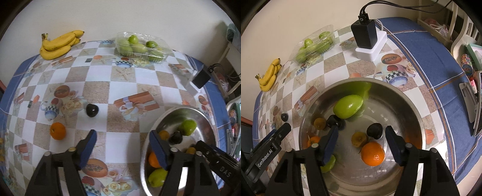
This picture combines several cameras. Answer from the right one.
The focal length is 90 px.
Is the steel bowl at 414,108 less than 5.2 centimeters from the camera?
No
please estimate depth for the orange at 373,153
11.5 centimeters
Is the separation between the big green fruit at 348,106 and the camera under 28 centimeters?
Yes
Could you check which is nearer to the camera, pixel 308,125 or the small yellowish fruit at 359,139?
The small yellowish fruit at 359,139
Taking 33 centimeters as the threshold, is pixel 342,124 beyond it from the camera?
No
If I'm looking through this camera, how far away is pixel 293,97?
23.2 centimeters
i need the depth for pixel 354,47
23.6 centimeters
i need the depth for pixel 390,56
20.2 centimeters
